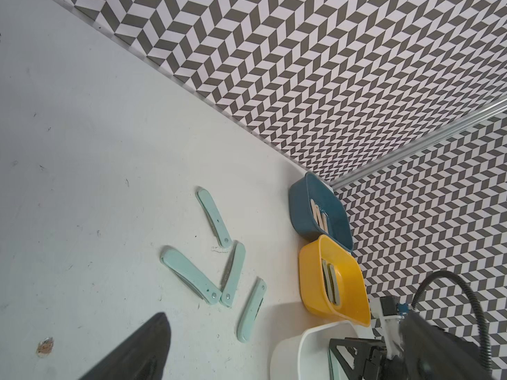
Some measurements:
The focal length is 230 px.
hand lateral shift for the knives located at x=190, y=274 ... left by 0.115 metres
the knives located at x=190, y=274 observed depth ... 0.315 metres
